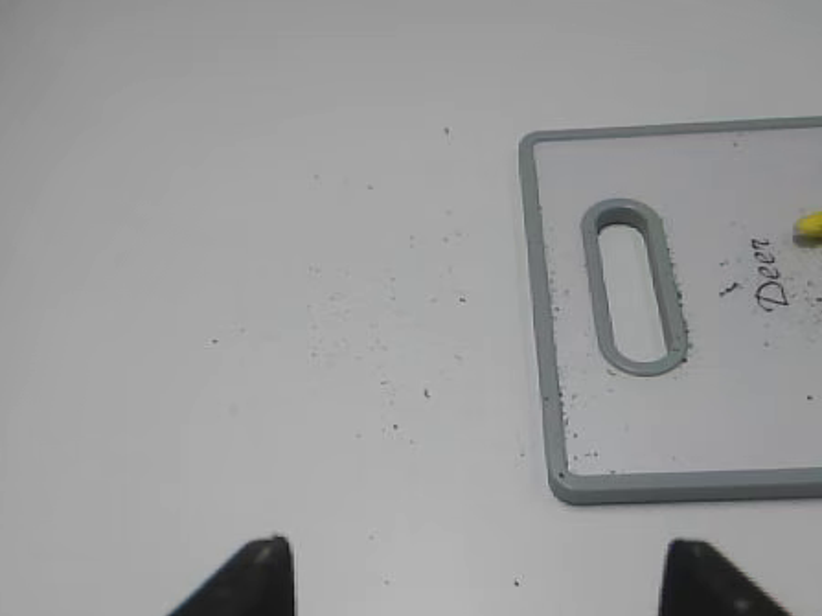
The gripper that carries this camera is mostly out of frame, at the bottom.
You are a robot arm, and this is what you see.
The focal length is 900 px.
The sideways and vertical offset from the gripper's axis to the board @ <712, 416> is 10.4 cm to the right and 8.2 cm down.
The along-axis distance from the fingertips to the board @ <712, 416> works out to 25.3 cm.
